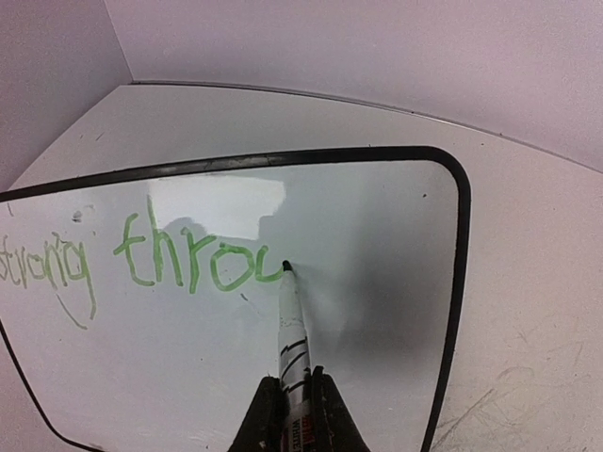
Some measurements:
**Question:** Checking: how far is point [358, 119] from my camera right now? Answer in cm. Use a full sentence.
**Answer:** The camera sees point [358, 119] at a depth of 46.2 cm.

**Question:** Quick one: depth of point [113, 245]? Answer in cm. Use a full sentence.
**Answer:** Point [113, 245] sits 14.0 cm from the camera.

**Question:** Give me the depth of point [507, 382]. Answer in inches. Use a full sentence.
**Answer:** The camera is separated from point [507, 382] by 8.6 in.

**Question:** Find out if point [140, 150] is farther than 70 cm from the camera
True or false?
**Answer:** False

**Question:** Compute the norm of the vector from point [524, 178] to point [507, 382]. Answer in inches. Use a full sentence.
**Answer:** The 3D distance between point [524, 178] and point [507, 382] comes to 11.0 in.

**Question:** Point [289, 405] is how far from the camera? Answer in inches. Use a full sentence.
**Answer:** Relative to the camera, point [289, 405] sits at a depth of 3.1 in.

